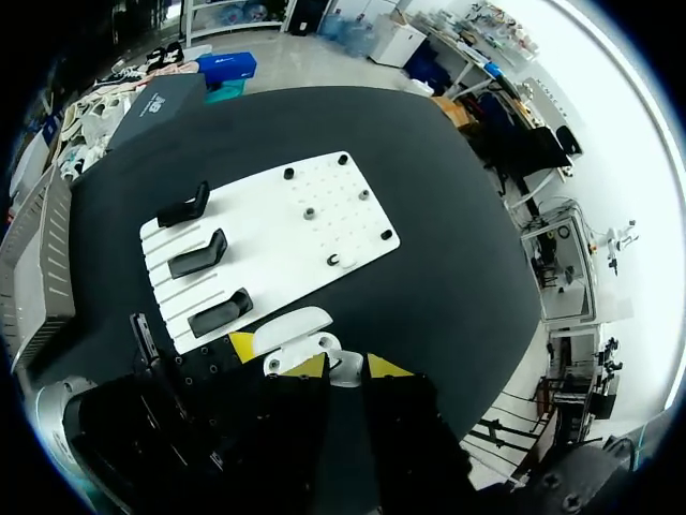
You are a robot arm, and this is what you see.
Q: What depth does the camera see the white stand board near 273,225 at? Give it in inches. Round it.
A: 9in
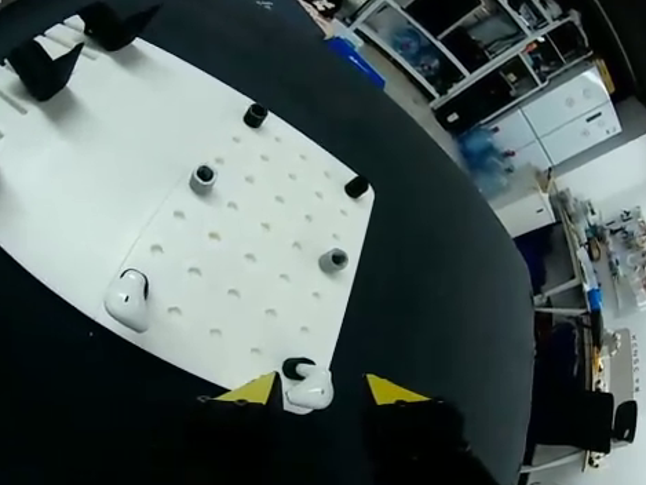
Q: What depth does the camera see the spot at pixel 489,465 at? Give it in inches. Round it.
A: 8in
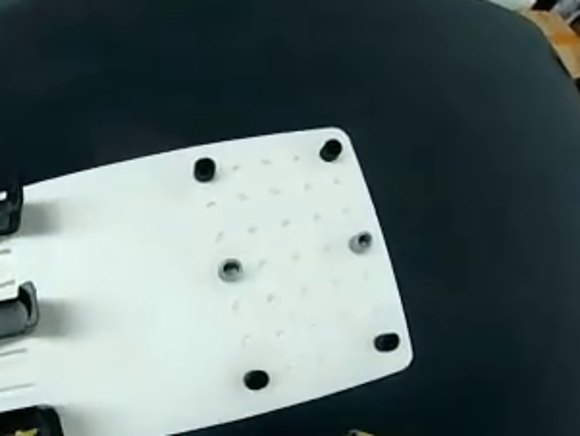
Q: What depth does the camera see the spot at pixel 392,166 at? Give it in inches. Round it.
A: 11in
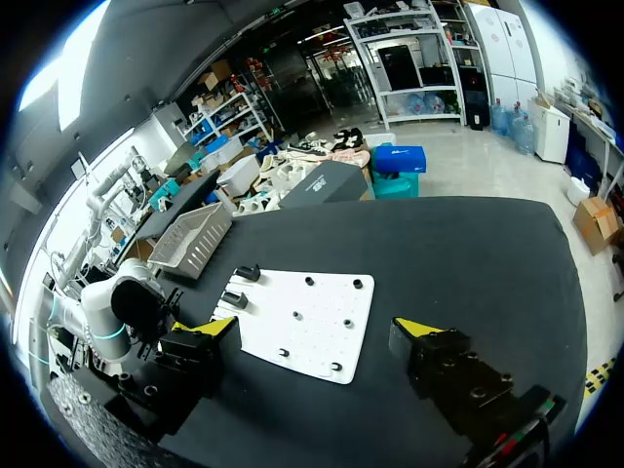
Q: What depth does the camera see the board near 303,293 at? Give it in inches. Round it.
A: 13in
